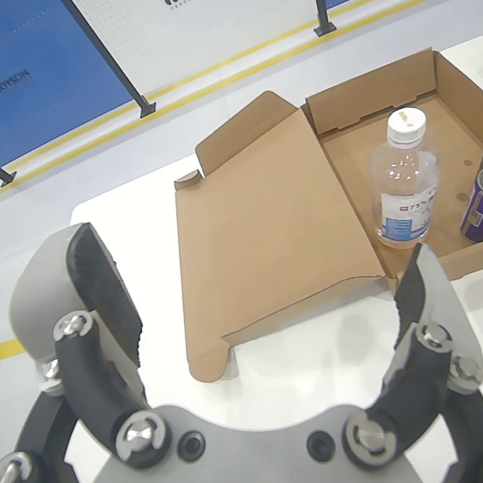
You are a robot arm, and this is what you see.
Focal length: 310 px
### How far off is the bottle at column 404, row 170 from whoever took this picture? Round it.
Approximately 28 cm.

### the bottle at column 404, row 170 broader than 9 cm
Nope.

